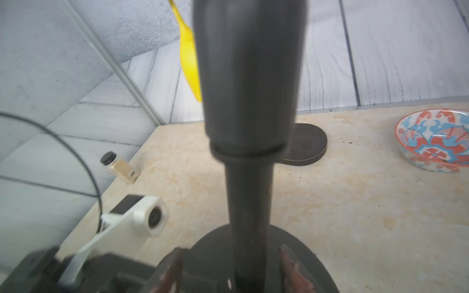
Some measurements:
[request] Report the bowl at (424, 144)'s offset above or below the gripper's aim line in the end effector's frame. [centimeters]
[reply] The up/down move of the end effector in its own frame that lines it up with the bowl at (424, 144) is 2.6cm down.
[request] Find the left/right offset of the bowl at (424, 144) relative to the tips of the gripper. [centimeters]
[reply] 34.2cm to the right to line up with the bowl at (424, 144).
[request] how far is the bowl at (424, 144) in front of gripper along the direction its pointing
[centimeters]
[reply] About 21.1cm along the axis.
